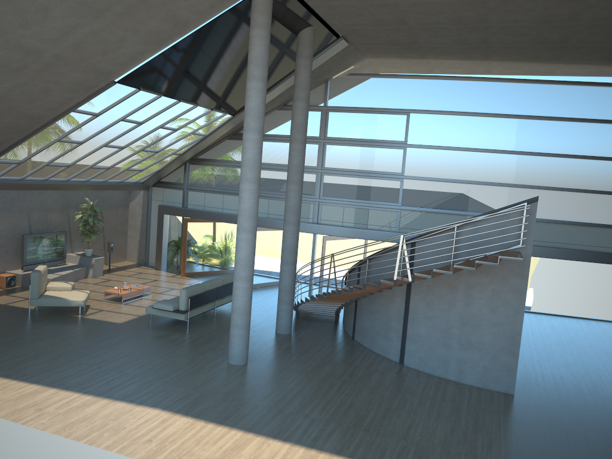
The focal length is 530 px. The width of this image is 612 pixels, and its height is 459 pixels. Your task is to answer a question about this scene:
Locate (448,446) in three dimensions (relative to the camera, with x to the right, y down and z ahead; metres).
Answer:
(2.04, 3.10, 7.58)

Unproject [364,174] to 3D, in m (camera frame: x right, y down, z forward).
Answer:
(1.69, -1.61, 15.41)

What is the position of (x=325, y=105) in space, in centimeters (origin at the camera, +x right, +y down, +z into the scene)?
(57, -366, 1565)

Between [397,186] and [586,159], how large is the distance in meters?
5.01

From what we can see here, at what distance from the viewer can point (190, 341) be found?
11230 millimetres

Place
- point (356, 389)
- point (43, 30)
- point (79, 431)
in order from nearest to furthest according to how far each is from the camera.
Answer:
point (79, 431) → point (43, 30) → point (356, 389)

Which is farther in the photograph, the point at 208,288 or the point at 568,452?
the point at 208,288

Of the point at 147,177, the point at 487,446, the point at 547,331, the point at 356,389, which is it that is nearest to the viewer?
the point at 487,446

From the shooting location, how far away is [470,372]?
32.7 ft

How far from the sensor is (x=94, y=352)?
33.3ft

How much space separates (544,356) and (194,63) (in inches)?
399

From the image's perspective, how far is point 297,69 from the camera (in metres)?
11.7

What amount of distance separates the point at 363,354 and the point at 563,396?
3869mm

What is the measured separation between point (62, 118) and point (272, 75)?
16.7ft

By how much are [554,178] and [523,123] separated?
1.70 metres

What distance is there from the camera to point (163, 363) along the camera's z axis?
389 inches

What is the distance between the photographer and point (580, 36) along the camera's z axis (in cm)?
1140

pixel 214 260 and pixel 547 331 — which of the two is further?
pixel 214 260

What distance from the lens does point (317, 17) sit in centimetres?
1136

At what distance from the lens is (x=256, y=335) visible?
11999 millimetres

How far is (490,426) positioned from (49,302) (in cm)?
973

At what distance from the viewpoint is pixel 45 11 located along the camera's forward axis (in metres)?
7.75
